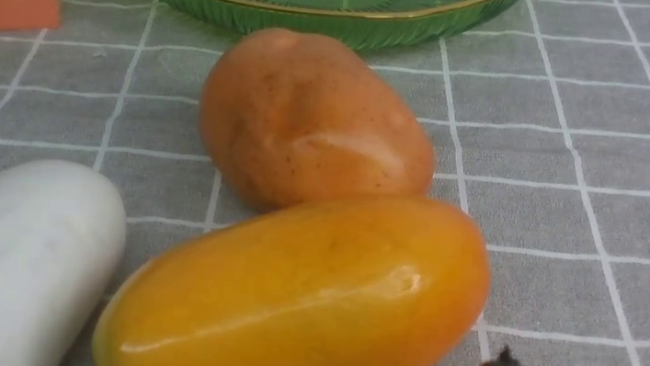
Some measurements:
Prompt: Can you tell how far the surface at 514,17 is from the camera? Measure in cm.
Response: 44.0

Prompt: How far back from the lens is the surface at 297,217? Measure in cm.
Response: 23.3

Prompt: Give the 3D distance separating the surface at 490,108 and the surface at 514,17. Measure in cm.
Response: 8.2

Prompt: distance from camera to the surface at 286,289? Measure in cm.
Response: 21.1

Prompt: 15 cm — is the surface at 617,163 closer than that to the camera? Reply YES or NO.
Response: NO

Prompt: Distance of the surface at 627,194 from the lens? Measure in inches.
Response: 13.4

